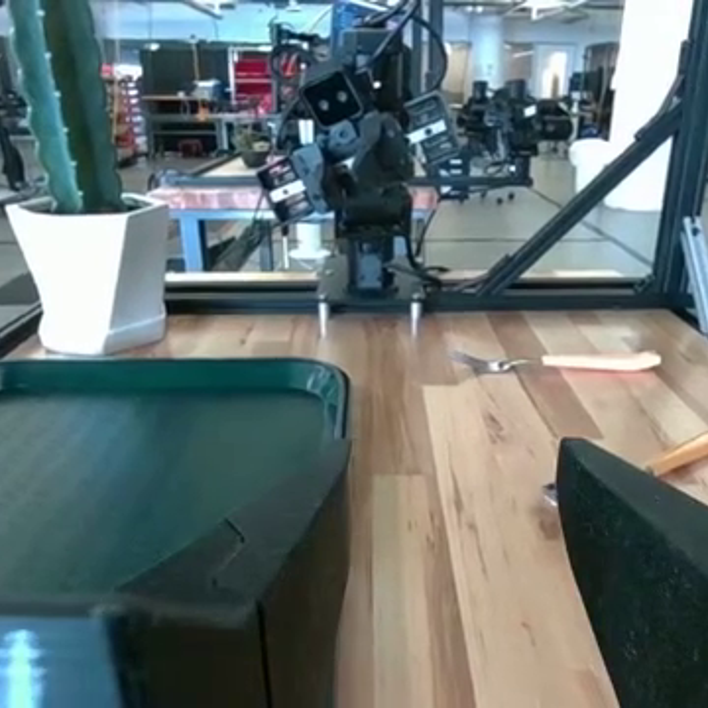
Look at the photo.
how far do I still have to push forward to be even with the tray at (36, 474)
I need it in centimetres.
Answer: 28.4 centimetres
The tray: how far above or below the gripper axis, as the wrist camera sees it in centimetres?
Answer: down: 16.8 centimetres
Say whether the arm needs to shift left or right to align with the tray.
Answer: left
